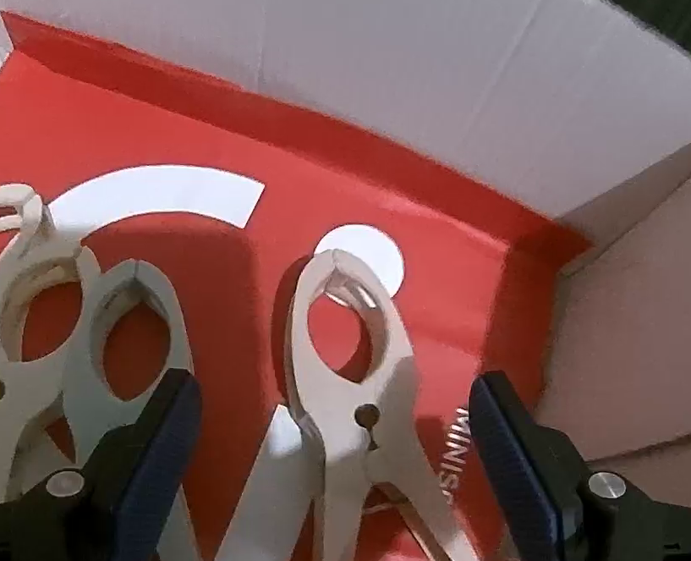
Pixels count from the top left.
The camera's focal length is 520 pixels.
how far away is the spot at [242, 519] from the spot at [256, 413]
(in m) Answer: 0.032 metres
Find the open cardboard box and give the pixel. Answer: [336, 2]
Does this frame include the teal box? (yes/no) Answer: No
